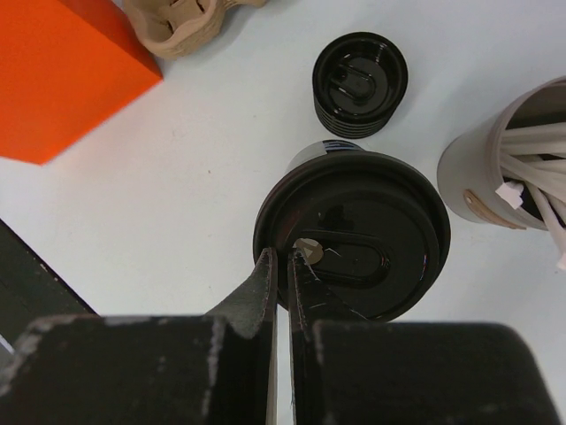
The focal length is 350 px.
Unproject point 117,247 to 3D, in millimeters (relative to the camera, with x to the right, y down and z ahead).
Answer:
(-225, 43, 456)

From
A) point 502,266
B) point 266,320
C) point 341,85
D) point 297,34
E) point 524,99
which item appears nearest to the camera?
point 266,320

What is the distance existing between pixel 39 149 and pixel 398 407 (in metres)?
0.534

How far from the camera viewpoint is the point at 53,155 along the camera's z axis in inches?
18.40

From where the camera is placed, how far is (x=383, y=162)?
0.472 feet

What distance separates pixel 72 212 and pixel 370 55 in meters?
0.425

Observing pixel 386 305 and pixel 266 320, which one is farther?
pixel 386 305

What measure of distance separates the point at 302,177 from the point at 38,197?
1.584ft

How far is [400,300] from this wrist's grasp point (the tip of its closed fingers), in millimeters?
59

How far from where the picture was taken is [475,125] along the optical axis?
37.9 centimetres

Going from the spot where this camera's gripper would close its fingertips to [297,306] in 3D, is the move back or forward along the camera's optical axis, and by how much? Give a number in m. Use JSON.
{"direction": "back", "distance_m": 0.064}

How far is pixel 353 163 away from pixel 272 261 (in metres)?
0.055

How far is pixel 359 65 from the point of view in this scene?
1.116 feet

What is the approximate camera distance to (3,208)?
486 millimetres

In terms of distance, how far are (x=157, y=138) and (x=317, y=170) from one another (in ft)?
1.170

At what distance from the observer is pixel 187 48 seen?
0.385m

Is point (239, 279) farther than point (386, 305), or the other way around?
point (239, 279)

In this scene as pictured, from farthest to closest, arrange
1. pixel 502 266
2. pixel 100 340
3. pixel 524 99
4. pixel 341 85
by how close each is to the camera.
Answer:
pixel 502 266, pixel 341 85, pixel 524 99, pixel 100 340

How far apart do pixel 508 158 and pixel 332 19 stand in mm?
252

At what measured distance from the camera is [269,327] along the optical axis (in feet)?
0.231

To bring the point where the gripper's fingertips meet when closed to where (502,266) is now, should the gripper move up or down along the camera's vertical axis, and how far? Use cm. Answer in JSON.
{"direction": "down", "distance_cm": 3.9}

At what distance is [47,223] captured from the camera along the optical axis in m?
0.474

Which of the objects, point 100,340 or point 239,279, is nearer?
point 100,340

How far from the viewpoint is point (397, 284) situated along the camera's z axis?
0.157 m

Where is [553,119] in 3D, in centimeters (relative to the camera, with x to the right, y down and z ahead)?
(22.1, -7.8, 28.3)

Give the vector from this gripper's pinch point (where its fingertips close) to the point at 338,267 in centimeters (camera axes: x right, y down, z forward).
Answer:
(2.5, 0.8, 1.1)

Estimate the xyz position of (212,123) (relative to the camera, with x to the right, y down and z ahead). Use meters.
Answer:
(-0.093, -0.114, 0.431)
